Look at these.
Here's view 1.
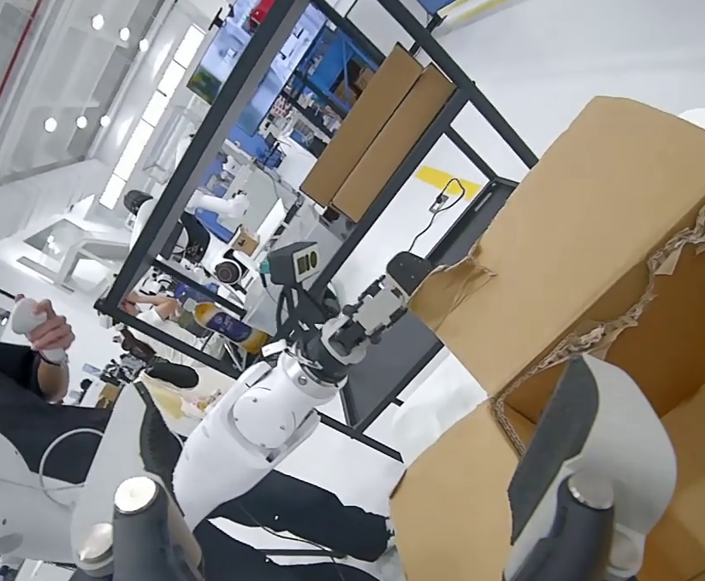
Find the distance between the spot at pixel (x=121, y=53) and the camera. 458.7 centimetres.
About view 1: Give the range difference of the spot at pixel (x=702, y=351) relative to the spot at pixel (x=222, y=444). -17.1 centimetres.
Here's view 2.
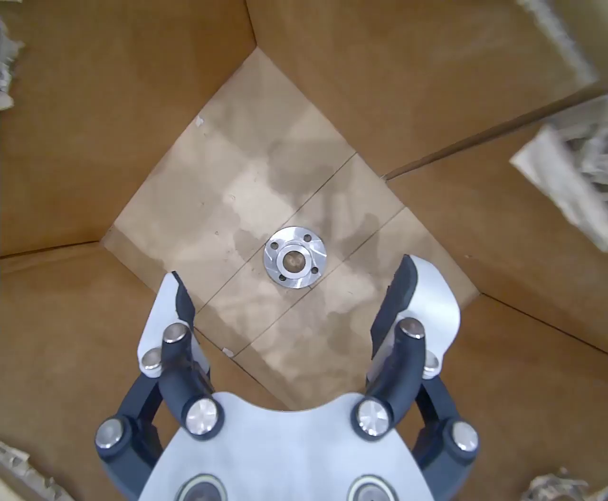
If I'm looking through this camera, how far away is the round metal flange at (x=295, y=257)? 21.0 centimetres.
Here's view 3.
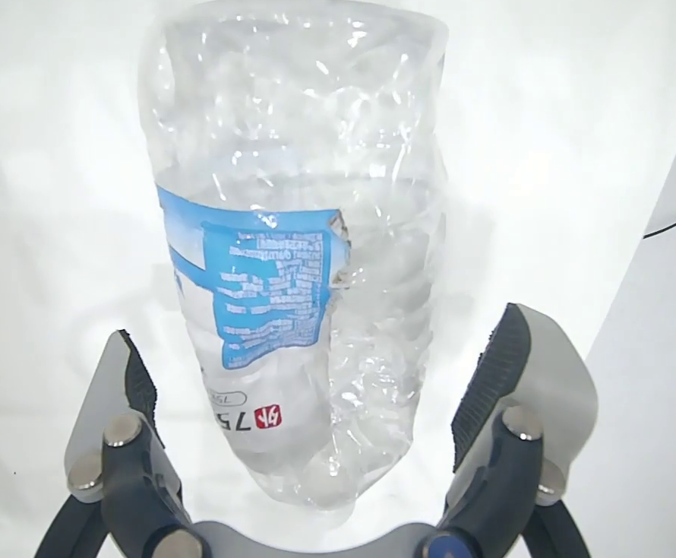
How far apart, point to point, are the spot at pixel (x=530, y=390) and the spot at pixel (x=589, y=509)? 164.6 centimetres.
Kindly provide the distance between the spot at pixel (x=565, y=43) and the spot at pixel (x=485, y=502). 11.7 centimetres.
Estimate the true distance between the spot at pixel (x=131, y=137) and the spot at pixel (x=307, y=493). 12.4 centimetres.
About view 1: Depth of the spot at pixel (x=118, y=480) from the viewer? 8.2 centimetres.
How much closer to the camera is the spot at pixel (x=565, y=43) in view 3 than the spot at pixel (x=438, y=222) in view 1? 198.9 centimetres.
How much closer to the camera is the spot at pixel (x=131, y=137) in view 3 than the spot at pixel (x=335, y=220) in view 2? 9.2 centimetres.
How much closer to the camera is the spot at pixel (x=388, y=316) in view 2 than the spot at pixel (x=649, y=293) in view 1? 19.3 centimetres.
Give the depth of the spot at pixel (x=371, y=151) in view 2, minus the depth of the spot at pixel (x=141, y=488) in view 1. 9.7 centimetres.
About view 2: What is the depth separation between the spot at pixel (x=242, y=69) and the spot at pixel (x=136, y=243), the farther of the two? 3.2 centimetres.
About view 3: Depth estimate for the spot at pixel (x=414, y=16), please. 9.7 centimetres.
